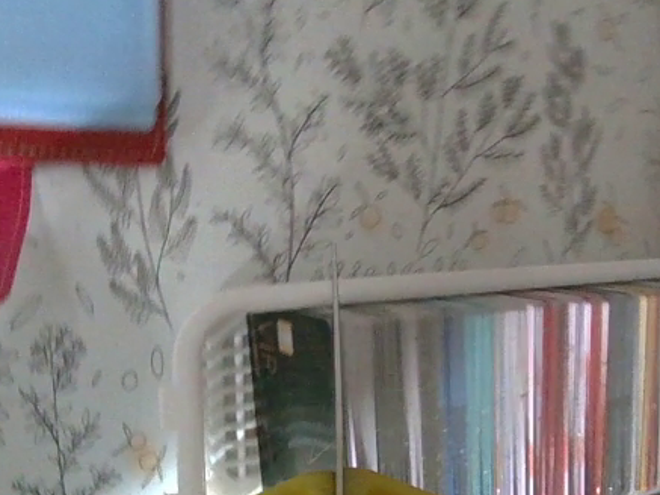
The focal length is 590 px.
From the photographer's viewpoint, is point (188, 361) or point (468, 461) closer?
point (188, 361)

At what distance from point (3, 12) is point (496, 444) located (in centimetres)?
20.9

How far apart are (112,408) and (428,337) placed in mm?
114

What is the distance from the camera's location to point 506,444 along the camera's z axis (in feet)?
0.671

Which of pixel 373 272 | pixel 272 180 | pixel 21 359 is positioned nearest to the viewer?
pixel 21 359

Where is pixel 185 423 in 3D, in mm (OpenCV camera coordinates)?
(-44, 53, 176)

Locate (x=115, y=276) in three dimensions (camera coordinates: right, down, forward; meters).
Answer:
(-0.074, 0.010, 0.203)

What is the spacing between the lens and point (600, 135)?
0.283 m

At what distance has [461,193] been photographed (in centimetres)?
25.6

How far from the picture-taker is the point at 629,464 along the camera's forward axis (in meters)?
0.230

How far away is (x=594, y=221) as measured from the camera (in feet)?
0.941

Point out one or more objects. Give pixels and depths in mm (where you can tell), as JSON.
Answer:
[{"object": "single card", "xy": [339, 368]}, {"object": "credit cards", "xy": [552, 397], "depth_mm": 211}, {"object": "dark card", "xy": [292, 390], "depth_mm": 195}]

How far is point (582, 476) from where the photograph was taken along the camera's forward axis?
0.723ft

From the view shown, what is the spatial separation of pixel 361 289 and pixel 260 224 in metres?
0.051

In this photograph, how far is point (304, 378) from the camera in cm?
18.8

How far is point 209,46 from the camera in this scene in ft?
0.688

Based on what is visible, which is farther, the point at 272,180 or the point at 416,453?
the point at 272,180

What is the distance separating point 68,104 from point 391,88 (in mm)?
120
